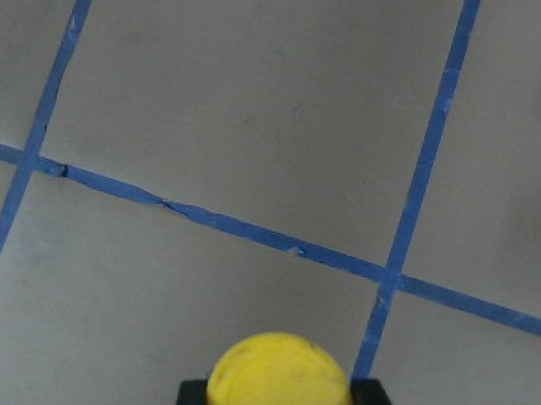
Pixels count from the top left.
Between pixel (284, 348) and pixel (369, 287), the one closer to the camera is pixel (284, 348).
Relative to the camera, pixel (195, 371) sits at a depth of 35.6 centimeters.
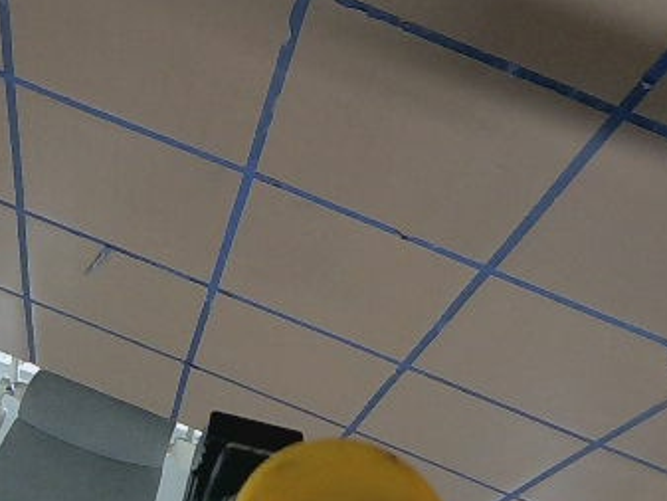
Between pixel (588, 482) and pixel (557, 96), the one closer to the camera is pixel (557, 96).
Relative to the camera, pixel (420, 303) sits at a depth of 95.3 centimeters.
